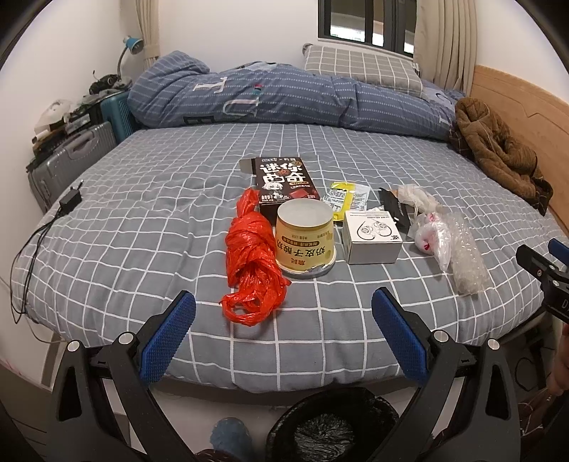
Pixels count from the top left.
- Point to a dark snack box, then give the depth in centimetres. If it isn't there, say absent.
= x=285, y=183, 34 cm
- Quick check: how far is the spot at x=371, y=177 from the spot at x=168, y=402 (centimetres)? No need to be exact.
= 89
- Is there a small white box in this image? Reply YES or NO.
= YES
